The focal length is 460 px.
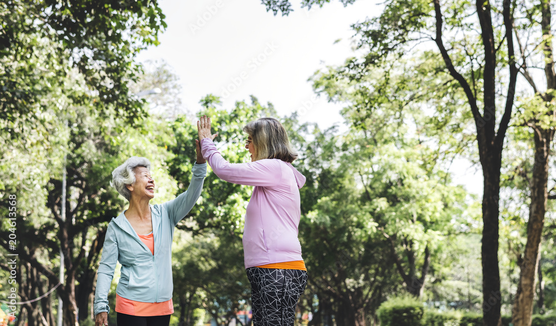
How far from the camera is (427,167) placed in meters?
11.5

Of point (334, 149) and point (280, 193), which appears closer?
point (280, 193)

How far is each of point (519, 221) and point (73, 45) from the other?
12119 millimetres

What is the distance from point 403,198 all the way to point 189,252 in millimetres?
12895

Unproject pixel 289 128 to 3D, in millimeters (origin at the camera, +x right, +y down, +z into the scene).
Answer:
(536, -1647, 21547)

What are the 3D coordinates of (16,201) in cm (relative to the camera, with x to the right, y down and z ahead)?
(-738, 110, 1292)

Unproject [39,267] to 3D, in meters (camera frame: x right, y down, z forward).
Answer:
(-8.36, 3.67, 16.08)

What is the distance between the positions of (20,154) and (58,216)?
20.8ft

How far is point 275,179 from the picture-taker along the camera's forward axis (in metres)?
2.82

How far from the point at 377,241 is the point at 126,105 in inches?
659

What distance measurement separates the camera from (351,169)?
1995 cm

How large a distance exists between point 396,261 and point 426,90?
1166 centimetres

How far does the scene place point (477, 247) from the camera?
43.2 meters

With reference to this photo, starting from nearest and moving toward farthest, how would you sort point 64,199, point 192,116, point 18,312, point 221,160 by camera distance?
1. point 221,160
2. point 64,199
3. point 192,116
4. point 18,312

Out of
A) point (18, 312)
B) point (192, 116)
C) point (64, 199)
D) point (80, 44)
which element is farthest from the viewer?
point (18, 312)

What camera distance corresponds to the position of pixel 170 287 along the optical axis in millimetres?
3145

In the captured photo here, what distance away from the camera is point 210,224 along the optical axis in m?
16.6

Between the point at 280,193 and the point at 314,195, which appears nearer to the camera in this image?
the point at 280,193

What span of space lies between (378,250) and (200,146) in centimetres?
2123

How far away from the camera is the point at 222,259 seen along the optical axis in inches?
972

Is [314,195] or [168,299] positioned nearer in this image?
[168,299]

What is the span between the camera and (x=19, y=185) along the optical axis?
12.2 m

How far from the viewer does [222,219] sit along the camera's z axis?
1583 centimetres
